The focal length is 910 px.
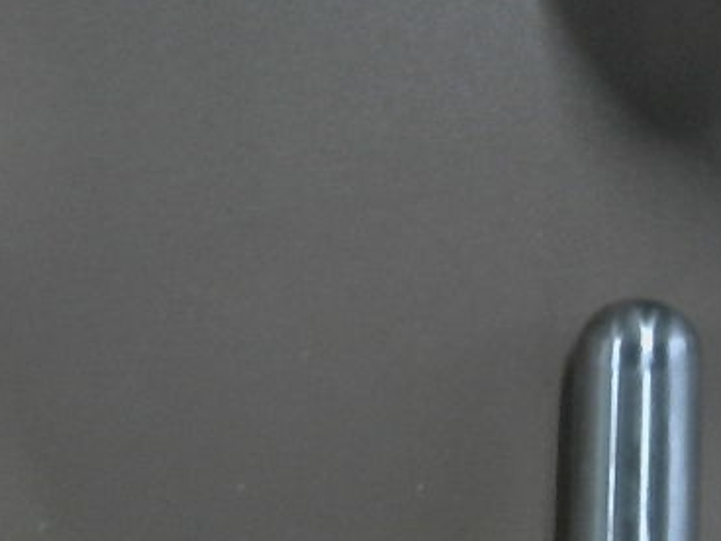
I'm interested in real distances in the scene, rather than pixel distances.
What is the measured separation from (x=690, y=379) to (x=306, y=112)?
9.3cm

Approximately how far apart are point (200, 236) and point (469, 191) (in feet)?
0.182

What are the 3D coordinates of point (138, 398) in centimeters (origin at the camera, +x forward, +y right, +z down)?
(19.0, -4.4, 2.6)

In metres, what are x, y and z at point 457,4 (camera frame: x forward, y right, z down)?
(0.186, 0.020, -0.055)

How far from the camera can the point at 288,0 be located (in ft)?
0.617

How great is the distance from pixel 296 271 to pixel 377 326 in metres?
0.020

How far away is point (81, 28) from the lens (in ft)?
0.626

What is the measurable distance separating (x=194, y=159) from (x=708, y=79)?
0.108m

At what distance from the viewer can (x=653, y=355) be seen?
165mm

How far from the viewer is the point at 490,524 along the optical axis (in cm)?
18.5

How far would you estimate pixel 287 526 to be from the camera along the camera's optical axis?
0.618 ft

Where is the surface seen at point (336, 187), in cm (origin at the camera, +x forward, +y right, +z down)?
(18.8, -0.5, -1.7)

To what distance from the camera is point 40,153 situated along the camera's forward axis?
0.191 metres

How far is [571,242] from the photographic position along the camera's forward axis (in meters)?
0.184

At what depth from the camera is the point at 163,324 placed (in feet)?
0.623

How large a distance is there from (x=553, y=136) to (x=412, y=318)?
0.048 meters

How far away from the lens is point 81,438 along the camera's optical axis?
191 millimetres

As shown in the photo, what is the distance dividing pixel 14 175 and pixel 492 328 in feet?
0.333
